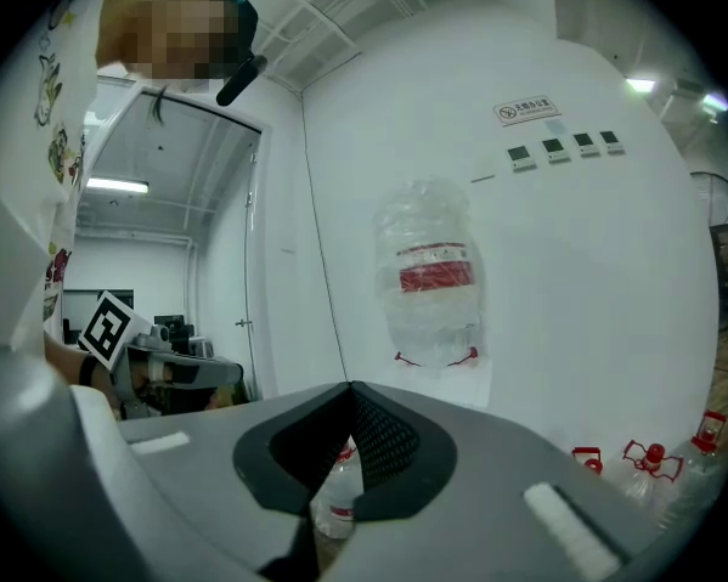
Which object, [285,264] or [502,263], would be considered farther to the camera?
[285,264]

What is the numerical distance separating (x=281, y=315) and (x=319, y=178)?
82.6cm

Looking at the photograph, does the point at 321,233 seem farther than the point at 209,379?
Yes

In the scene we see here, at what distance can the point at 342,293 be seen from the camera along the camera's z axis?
84.8 cm

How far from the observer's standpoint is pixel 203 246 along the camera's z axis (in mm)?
3246

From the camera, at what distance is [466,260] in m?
0.408

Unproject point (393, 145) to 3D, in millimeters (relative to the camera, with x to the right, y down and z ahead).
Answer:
(139, -658, 700)

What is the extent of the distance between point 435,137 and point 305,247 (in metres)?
0.836

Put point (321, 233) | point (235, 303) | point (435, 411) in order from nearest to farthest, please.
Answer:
point (435, 411), point (321, 233), point (235, 303)

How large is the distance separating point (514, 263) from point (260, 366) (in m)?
1.127

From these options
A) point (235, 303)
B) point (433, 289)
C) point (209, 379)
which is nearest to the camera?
point (209, 379)

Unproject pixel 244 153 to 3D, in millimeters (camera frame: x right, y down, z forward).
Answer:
(-1845, -2184, 2157)

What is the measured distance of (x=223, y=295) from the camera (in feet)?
7.124

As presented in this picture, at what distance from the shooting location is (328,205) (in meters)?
0.913

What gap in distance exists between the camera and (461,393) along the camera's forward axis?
12.72 inches

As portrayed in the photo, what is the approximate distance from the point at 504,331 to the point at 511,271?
18.1 cm

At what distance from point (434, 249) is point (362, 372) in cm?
61.3

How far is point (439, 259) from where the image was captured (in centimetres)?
38.5

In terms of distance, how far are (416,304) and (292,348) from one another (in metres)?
0.798

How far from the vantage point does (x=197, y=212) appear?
2.618 meters

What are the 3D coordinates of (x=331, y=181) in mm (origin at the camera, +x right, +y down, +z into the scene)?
(-174, -600, 908)

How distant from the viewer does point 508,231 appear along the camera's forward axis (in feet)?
1.569

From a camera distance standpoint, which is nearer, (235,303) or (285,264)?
(285,264)
